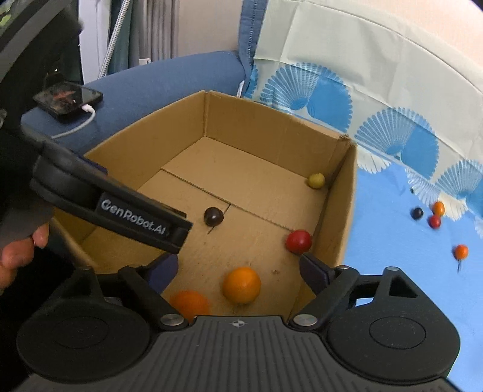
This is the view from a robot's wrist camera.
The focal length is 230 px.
Input: Before grasping, the arm should get the blue cloth at 136,91 into the image centre. Should the camera yaw right or left?
Output: Left.
Input: For someone looking through this camera's viewfinder, is the blue cloth at 136,91 on their left or right?
Output: Left.
